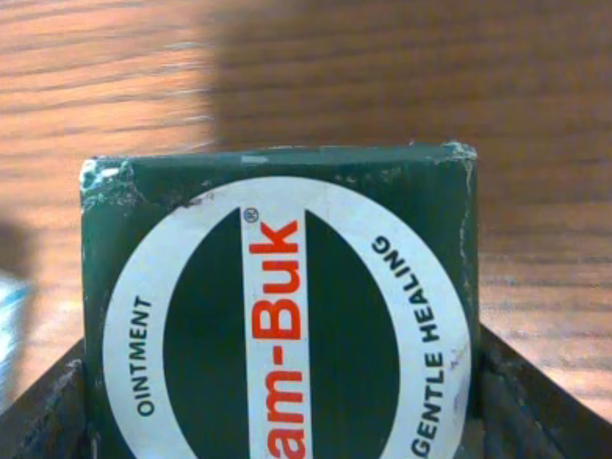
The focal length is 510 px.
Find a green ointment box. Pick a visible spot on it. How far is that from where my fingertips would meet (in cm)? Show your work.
Where the fingertips would meet: pixel (258, 370), depth ≈ 9.5 cm
Green ointment box: pixel (284, 321), depth ≈ 7.5 cm
Ahead = object depth - fingertip depth = 7.5 - 9.5 = -2.0 cm
Right of the fingertips ≈ 0.4 cm
Down from the fingertips ≈ -1.4 cm
Total distance = √(ahead² + right² + down²) = √((-2.0)² + 0.4² + (-1.4)²) = 2.5 cm
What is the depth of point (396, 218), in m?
0.074
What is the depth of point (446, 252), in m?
0.073
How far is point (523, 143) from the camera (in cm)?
11.2
